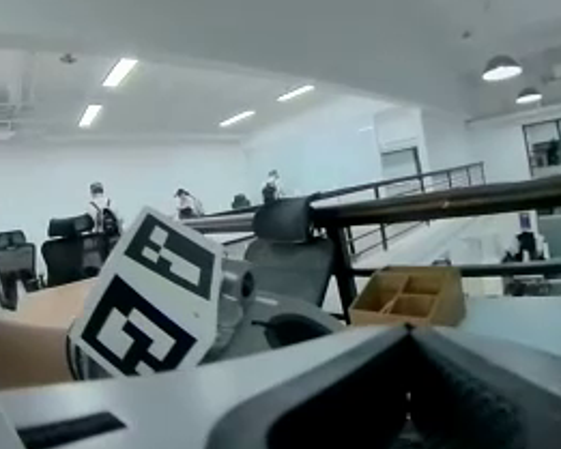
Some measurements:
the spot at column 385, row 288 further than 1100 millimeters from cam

No.

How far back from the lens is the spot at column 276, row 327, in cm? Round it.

25

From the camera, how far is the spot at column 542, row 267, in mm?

634

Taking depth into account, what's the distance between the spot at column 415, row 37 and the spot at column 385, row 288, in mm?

4378

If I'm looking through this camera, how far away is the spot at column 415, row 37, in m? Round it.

3.75

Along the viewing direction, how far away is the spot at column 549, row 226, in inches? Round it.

198

